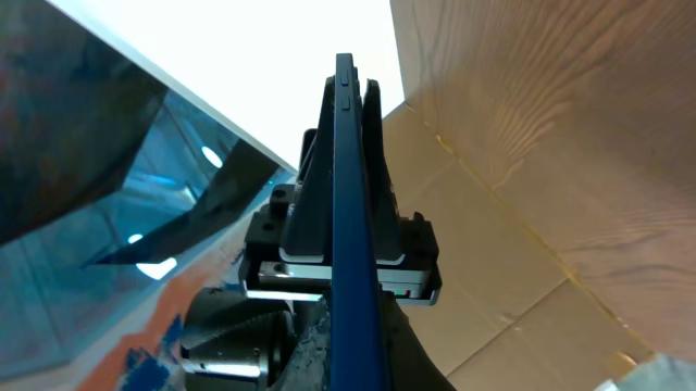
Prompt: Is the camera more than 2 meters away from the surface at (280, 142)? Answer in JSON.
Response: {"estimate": false}

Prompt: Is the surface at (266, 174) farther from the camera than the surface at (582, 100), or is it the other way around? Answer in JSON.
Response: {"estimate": "surface at (266, 174)"}

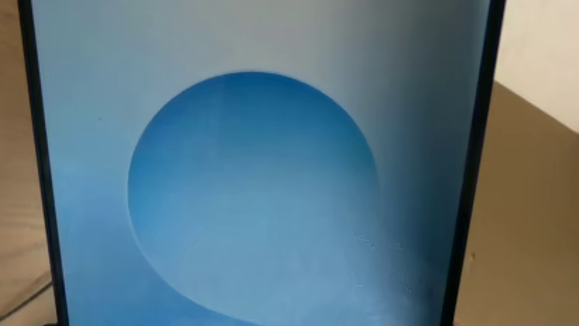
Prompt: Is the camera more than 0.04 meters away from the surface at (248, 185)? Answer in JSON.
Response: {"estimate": true}

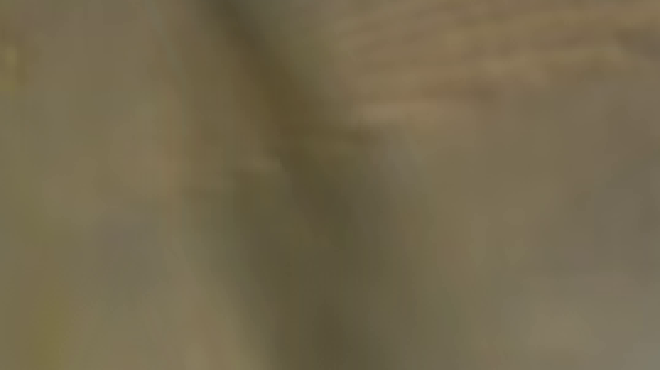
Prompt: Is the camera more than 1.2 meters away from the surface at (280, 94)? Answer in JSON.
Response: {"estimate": false}

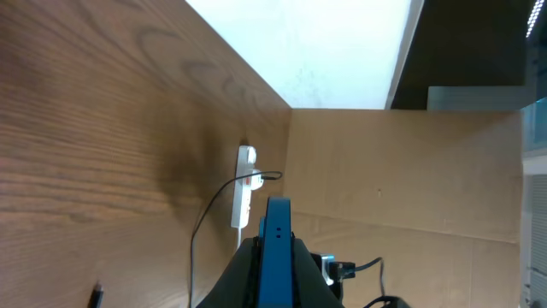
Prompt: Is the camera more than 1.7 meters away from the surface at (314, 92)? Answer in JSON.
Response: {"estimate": false}

